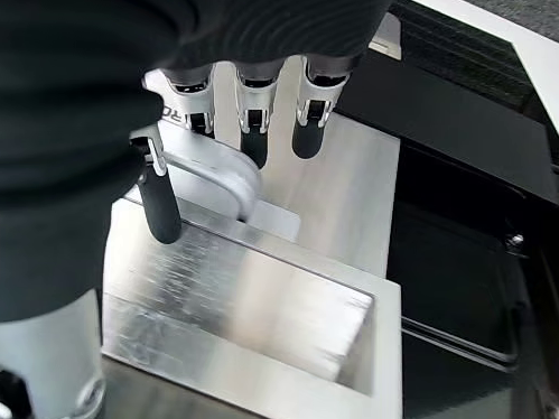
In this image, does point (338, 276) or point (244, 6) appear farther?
point (338, 276)

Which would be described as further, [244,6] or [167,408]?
[167,408]

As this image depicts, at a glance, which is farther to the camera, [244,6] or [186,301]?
[186,301]

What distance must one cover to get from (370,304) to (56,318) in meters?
0.124

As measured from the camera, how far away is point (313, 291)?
0.497 feet

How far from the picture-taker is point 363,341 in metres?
0.145

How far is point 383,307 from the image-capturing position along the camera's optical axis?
0.503ft

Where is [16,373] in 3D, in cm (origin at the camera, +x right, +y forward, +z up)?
(-4.7, 5.8, -2.9)

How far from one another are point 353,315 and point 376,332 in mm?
11

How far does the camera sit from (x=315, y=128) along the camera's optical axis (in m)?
0.161

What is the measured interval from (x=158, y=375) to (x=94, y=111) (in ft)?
0.295

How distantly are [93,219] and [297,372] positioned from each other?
93 mm

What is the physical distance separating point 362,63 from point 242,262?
0.208m

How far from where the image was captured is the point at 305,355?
13.3 centimetres

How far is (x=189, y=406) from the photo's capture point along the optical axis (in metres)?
0.105

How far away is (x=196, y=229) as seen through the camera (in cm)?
14.3

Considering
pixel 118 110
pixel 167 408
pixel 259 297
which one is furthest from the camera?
pixel 259 297

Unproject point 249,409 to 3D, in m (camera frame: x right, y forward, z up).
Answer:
(-0.010, 0.111, -0.063)

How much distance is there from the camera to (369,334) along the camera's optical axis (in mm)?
144

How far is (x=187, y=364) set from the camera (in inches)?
4.39

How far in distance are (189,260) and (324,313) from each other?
0.192ft

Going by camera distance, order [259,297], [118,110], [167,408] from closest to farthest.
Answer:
[118,110], [167,408], [259,297]

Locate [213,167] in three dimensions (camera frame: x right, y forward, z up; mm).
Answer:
(-28, 148, 18)
